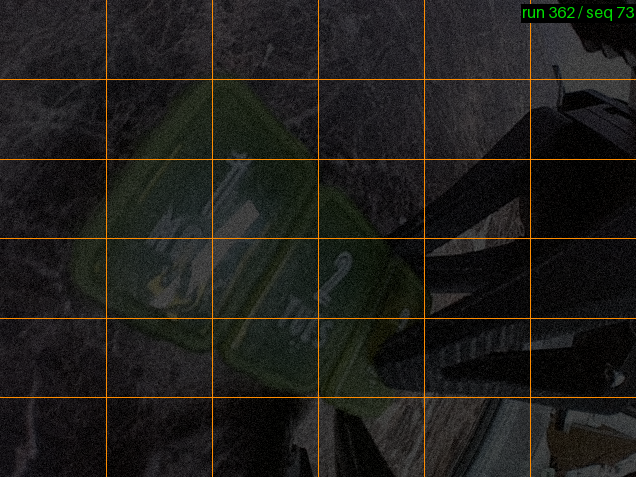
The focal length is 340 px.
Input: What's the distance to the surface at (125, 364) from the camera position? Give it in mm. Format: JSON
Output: {"result_mm": 65}
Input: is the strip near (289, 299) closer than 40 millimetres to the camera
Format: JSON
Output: {"result": false}
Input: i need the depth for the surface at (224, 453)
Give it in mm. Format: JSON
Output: {"result_mm": 81}
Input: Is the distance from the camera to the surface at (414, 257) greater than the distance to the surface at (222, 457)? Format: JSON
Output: {"result": true}
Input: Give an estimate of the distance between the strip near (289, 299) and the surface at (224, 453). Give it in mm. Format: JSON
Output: {"result_mm": 57}
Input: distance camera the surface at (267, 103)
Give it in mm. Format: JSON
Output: {"result_mm": 86}
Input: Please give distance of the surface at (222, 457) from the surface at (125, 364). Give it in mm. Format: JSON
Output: {"result_mm": 41}
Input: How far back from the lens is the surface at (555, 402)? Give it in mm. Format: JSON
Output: {"result_mm": 71}
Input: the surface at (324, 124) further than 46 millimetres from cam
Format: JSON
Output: {"result": true}
